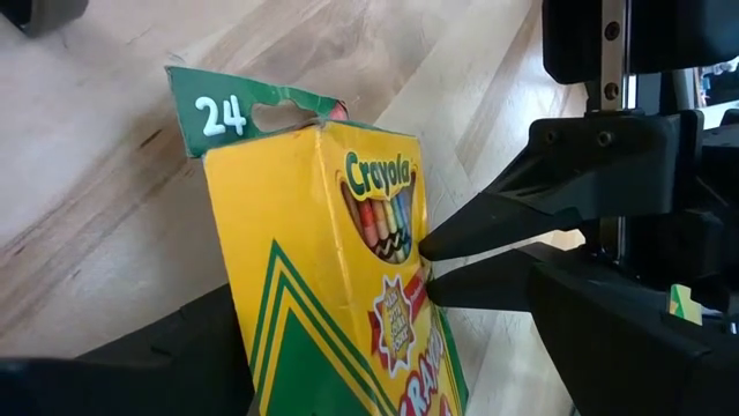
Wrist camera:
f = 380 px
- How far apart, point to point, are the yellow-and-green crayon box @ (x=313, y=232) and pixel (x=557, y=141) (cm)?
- 11.2 cm
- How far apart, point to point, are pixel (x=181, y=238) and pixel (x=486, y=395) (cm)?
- 16.5 cm
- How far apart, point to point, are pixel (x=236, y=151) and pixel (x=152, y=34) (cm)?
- 4.4 cm
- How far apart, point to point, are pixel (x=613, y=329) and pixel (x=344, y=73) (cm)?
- 10.7 cm
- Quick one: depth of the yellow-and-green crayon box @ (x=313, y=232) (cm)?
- 6.8 cm
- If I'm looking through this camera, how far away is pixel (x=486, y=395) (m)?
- 0.185 m
